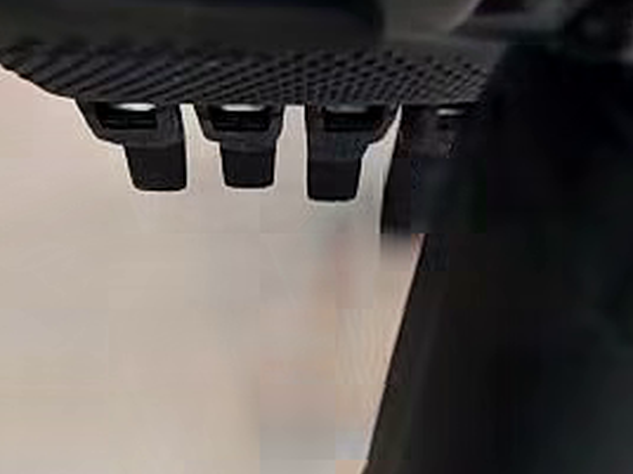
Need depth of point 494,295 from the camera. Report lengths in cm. Approx. 5.4 cm
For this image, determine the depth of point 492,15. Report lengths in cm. Approx. 5.4 cm
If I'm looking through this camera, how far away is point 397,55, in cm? Approx. 6.7 cm
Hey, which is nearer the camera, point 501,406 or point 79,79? Point 501,406
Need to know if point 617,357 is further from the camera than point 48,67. Nope
